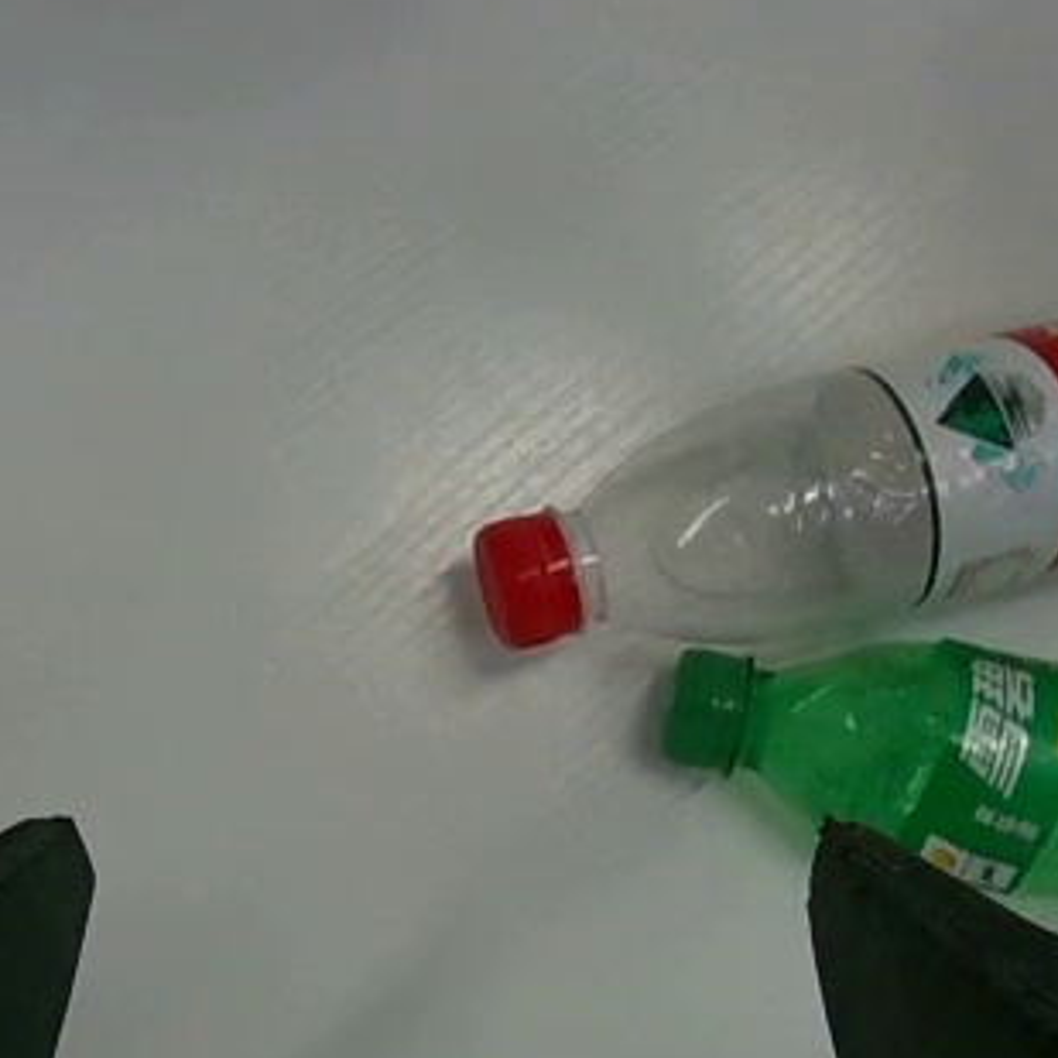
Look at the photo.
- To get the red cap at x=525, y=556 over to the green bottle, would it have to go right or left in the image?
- Right
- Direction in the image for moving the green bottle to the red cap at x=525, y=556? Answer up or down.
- Up
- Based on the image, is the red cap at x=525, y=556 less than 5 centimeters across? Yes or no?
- Yes
